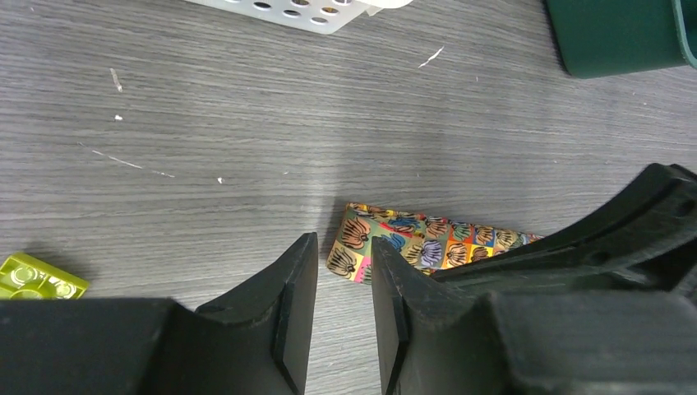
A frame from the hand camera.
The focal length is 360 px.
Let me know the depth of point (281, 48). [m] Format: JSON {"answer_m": 0.200}
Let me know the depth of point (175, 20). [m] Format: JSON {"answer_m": 0.178}
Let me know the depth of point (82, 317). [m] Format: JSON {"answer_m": 0.033}
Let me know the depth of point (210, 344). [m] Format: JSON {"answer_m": 0.043}
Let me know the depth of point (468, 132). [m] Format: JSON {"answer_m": 0.260}
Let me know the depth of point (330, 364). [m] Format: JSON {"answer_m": 0.234}
